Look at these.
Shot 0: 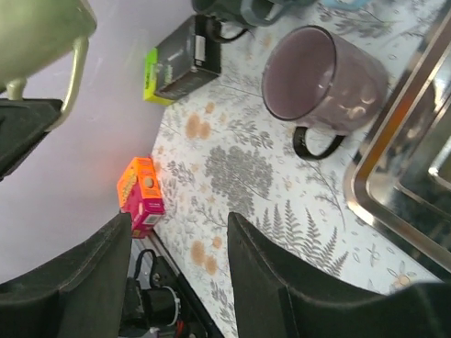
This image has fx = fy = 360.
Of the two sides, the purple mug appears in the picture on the right.
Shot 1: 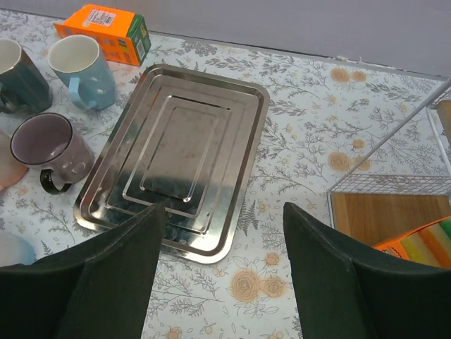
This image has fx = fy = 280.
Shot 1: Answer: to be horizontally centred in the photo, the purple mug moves right.
